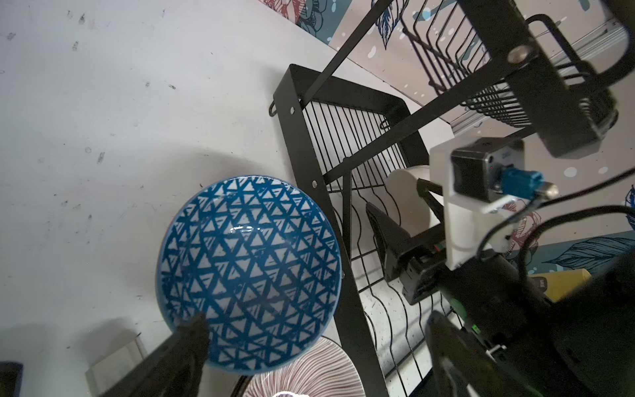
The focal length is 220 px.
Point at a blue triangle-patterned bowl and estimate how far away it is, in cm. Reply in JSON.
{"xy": [247, 271], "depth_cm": 18.3}
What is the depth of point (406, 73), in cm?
63.4
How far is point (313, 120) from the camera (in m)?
0.376
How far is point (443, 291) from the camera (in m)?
0.195
